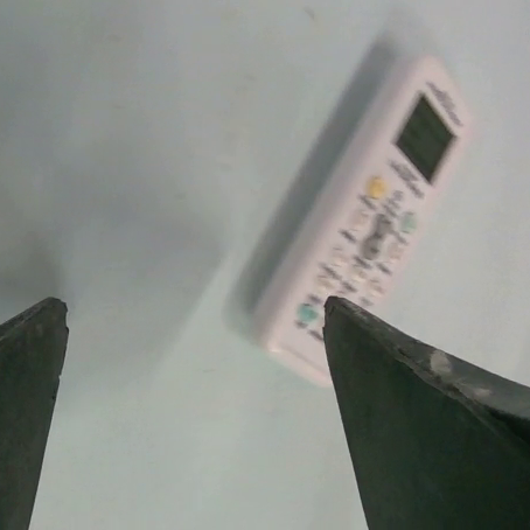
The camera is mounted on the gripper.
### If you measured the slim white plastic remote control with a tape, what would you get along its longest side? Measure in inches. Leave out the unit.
5.2

